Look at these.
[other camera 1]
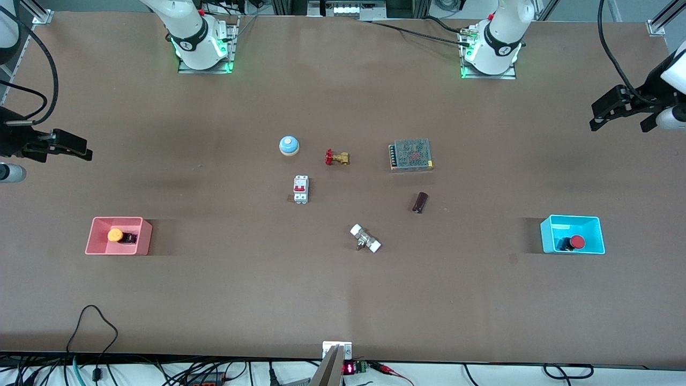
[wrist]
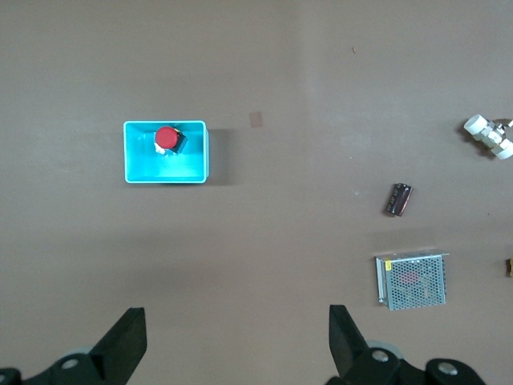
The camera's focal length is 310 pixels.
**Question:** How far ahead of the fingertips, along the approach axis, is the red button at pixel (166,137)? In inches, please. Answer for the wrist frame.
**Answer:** 14.9

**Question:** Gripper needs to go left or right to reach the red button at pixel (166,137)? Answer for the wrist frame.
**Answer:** left

